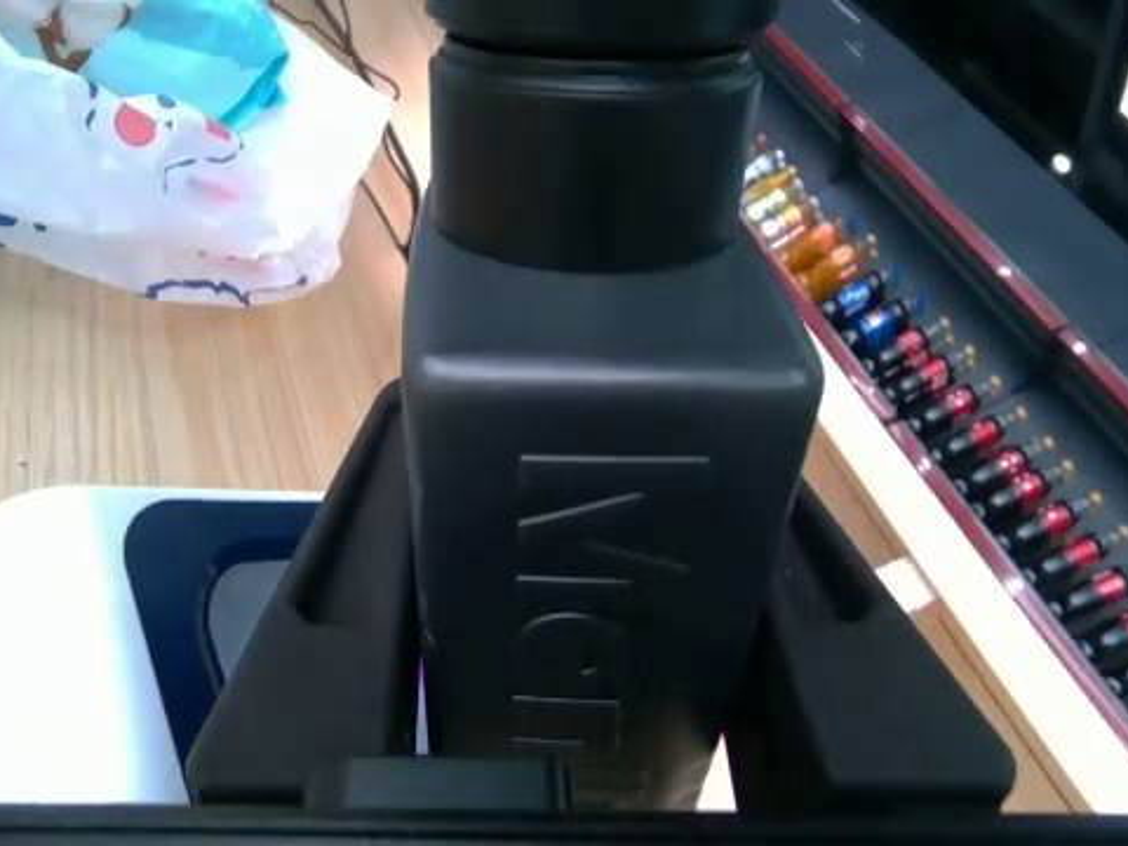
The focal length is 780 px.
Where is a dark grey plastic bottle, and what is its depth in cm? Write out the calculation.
Pixel: (614, 367)
Edge pixels: (405, 404), (816, 404)
Span in the image = 816 − 405 = 411 px
Real span ≈ 3.3 cm
Depth = focal length × real span ÷ span in the image = 780 × 3.3 ÷ 411 = 6.3 cm
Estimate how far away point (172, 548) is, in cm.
12.6
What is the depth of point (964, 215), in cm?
183.4
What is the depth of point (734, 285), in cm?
7.0
